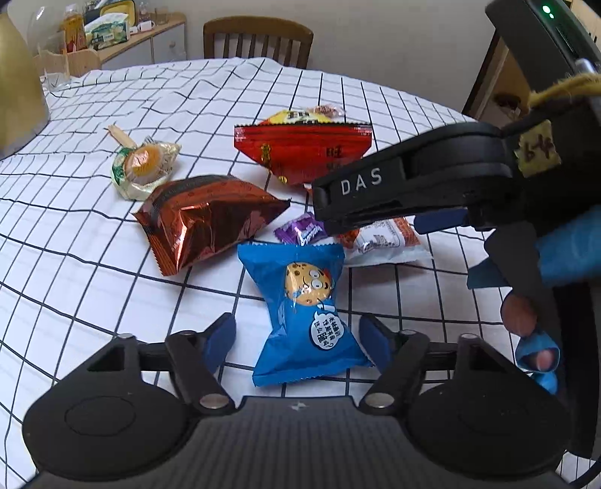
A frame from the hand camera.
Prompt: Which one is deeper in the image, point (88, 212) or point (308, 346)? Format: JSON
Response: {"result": "point (88, 212)"}

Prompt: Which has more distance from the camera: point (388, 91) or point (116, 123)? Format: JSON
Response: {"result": "point (388, 91)"}

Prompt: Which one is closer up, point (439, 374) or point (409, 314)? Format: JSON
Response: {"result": "point (439, 374)"}

